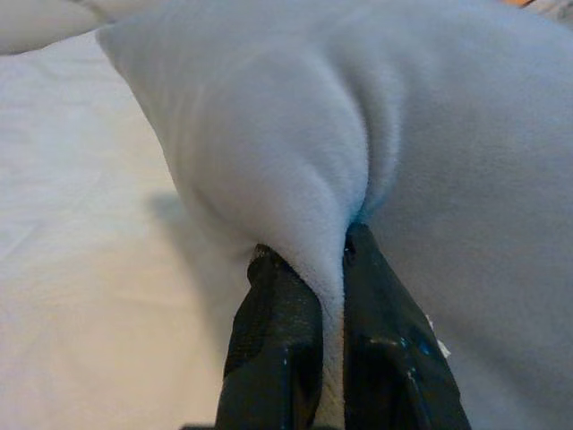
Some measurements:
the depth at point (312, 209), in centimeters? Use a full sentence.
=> In camera coordinates, point (312, 209) has a depth of 7.4 cm.
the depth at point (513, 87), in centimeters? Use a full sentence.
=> In camera coordinates, point (513, 87) has a depth of 9.2 cm.
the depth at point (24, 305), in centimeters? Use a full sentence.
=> In camera coordinates, point (24, 305) has a depth of 29.6 cm.
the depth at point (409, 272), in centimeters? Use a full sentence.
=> In camera coordinates, point (409, 272) has a depth of 9.7 cm.
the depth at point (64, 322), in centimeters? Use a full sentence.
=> In camera coordinates, point (64, 322) has a depth of 28.3 cm.
